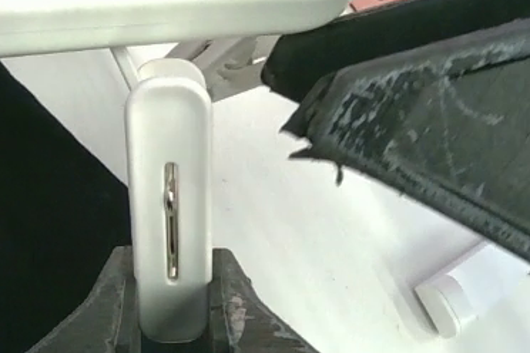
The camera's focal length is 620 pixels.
Judging from the image, the white clip at pixel (170, 98) is about 2 inches long.
